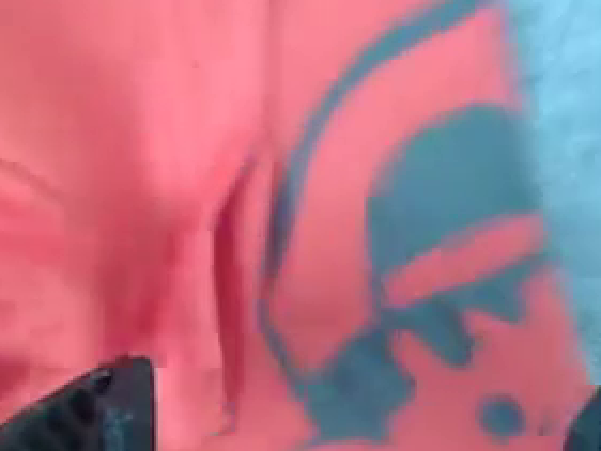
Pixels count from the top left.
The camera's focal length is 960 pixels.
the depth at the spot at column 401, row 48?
approx. 6.6 inches
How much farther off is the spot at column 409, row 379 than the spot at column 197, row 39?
approx. 1.4 inches
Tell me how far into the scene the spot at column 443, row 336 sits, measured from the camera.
approx. 7.3 inches
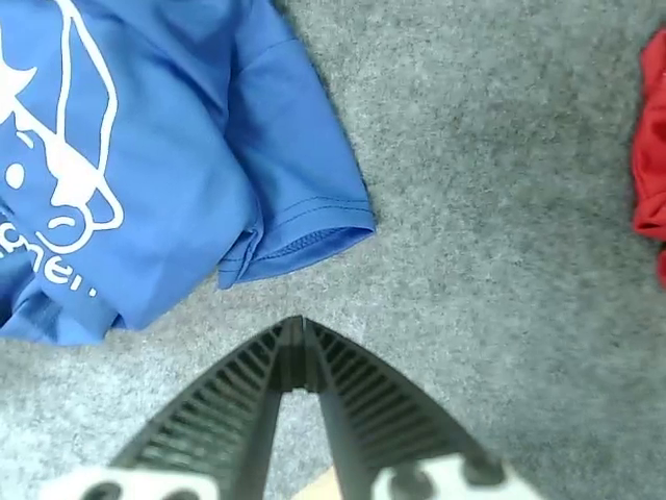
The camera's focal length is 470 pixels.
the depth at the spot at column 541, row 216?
approx. 9.3 inches
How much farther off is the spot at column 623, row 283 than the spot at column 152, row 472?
approx. 6.4 inches
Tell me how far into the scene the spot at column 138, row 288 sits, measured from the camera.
approx. 8.7 inches
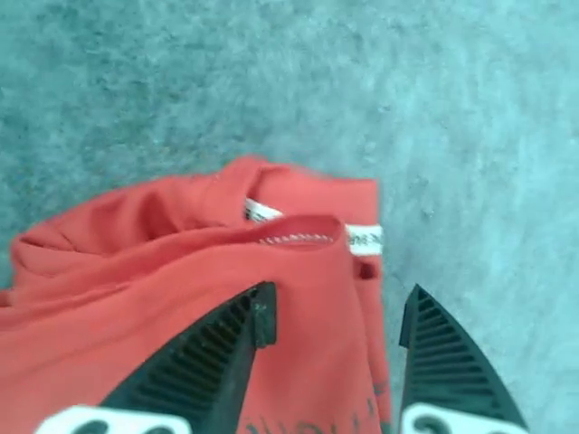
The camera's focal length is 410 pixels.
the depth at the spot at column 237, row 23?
approx. 5.6 inches
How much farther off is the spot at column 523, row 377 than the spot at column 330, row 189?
approx. 3.1 inches
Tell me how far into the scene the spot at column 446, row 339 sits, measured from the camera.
approx. 3.9 inches
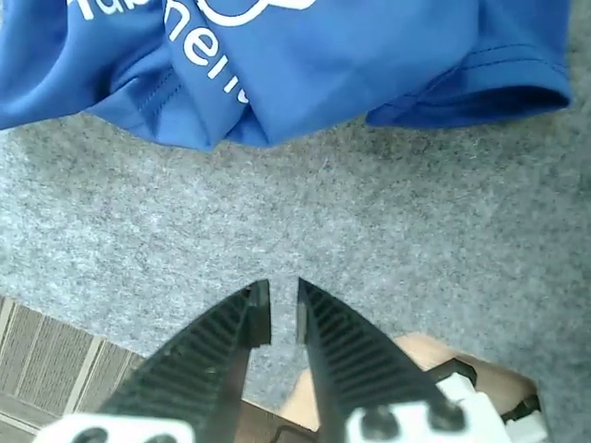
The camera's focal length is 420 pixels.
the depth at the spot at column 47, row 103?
approx. 6.6 inches
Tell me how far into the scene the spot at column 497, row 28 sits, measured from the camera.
approx. 6.5 inches
